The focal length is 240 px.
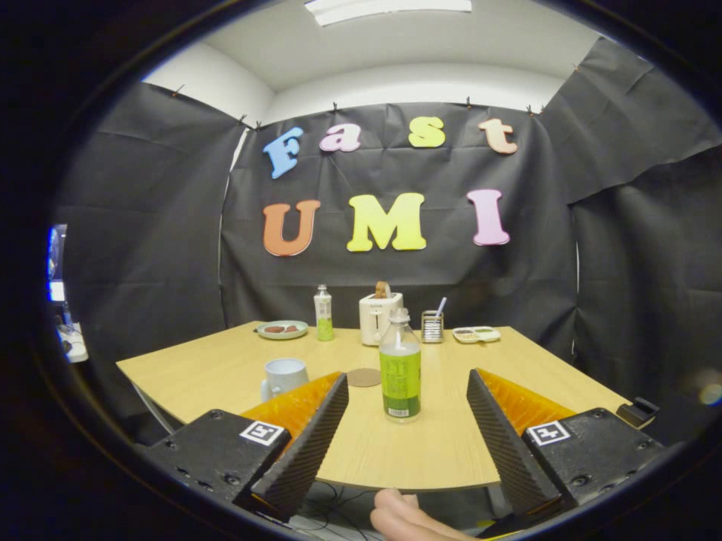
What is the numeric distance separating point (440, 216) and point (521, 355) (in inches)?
28.65

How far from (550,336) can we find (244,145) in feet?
7.119

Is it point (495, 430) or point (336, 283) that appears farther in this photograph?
point (336, 283)

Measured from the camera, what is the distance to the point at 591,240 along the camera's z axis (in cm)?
64.6

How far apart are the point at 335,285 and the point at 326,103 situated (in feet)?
4.398

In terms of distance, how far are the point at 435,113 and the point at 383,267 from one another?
3.368 ft

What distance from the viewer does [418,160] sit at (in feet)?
3.397

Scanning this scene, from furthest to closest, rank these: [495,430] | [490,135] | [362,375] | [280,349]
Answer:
[490,135] > [280,349] > [362,375] > [495,430]

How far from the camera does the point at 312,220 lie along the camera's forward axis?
3.716 ft

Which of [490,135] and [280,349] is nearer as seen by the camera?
[280,349]

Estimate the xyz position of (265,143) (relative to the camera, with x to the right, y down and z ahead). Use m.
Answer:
(-0.662, -0.911, 1.255)

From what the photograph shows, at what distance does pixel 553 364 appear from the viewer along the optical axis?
15.77 inches

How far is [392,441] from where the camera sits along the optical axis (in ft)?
0.842

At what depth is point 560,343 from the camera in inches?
30.22

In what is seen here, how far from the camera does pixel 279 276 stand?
115.2 cm

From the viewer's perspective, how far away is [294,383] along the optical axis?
348 mm

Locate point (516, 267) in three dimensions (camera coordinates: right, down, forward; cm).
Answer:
(65.1, -2.0, 87.6)

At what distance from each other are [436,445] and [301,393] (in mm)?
261

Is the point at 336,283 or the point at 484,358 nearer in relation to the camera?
the point at 484,358

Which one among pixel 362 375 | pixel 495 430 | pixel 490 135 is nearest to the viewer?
pixel 495 430

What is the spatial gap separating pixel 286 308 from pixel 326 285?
0.253 meters

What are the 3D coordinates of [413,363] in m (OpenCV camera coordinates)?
(0.068, 0.149, 0.311)

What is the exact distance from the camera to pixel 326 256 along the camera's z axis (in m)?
1.101
